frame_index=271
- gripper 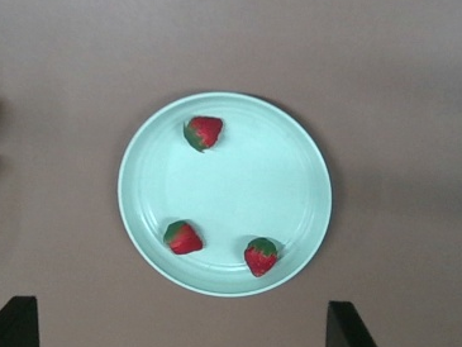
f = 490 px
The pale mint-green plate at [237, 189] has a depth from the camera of 0.474 m.
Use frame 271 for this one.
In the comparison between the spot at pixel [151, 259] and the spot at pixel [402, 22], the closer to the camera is the spot at pixel [402, 22].
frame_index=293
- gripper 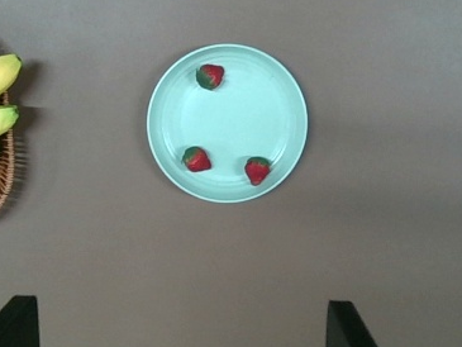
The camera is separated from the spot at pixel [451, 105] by 0.635 m.
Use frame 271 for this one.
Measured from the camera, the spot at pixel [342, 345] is 0.135 m away.
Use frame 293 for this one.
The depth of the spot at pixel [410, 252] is 0.681 m.
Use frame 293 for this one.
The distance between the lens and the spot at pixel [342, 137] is 0.640 m.
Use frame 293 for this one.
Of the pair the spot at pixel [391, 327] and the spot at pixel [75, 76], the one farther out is the spot at pixel [391, 327].
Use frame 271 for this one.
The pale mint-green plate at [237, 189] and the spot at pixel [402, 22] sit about 0.210 m from each other.
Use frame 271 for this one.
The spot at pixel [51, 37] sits 0.455 m from the camera.
